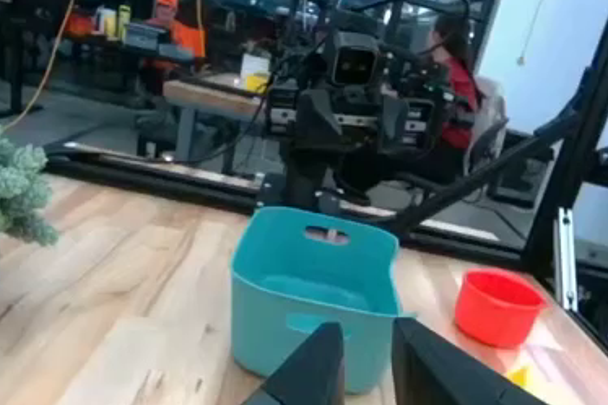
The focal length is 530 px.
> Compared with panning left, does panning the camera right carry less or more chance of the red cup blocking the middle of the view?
More.
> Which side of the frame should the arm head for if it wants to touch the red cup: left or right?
Right.
